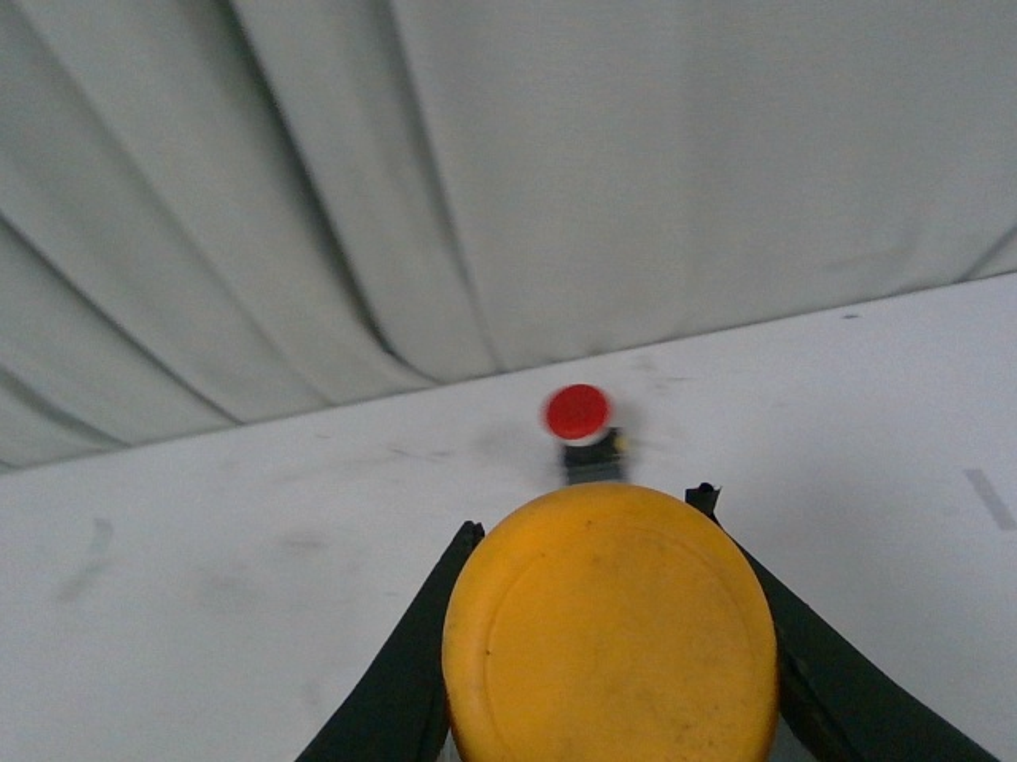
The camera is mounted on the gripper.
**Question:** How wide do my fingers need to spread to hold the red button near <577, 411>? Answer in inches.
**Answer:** Roughly 1.5 inches

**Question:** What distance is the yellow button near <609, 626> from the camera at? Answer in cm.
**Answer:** Roughly 6.7 centimeters

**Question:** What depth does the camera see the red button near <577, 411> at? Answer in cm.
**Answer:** Roughly 36.4 centimeters

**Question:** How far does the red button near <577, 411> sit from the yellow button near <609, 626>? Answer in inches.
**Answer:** Roughly 11.8 inches

